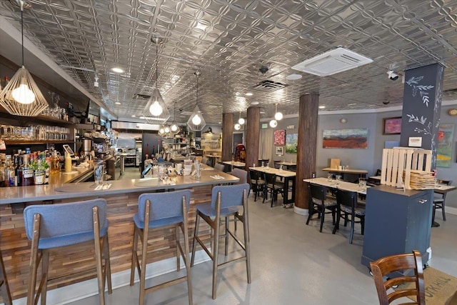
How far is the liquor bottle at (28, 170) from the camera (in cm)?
226.8
